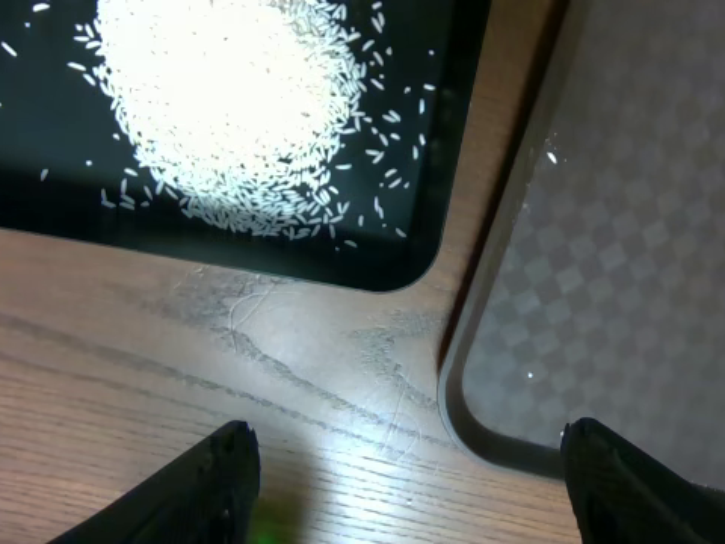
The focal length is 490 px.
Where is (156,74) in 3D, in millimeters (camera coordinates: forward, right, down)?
(227, -92, -88)

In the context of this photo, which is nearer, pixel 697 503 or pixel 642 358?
pixel 697 503

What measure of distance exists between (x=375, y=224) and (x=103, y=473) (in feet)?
0.651

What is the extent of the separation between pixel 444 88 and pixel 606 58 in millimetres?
80

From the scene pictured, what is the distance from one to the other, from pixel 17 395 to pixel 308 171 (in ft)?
0.620

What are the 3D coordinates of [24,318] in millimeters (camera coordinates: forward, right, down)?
(256, -166, 23)

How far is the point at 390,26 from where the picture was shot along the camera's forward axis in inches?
8.73

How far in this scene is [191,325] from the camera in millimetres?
256

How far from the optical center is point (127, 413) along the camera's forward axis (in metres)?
0.267

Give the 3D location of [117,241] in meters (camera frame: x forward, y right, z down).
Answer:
(0.234, -0.111, -0.014)

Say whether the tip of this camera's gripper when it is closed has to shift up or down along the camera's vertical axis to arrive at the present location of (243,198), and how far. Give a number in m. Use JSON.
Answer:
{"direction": "up", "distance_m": 0.069}

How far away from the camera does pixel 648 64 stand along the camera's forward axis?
0.224 meters

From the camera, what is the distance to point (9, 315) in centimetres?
25.6

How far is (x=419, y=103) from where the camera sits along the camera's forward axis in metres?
0.228

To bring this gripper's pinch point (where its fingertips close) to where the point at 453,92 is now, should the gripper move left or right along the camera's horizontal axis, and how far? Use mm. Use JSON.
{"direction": "right", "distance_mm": 35}

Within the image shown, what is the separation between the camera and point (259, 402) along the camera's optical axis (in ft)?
0.869

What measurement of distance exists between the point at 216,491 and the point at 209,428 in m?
0.199

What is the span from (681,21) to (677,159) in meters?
0.064

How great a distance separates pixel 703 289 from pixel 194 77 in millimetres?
276

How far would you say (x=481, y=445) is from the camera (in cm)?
25.9

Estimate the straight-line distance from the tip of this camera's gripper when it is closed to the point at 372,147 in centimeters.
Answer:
16.6

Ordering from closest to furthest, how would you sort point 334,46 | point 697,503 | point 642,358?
1. point 697,503
2. point 334,46
3. point 642,358

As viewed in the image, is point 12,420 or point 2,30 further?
point 12,420

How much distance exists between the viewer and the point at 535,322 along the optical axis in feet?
0.821

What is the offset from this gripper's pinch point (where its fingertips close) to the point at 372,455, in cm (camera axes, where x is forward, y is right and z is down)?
(17.6, -0.2, 6.7)

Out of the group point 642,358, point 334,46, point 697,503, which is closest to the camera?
point 697,503
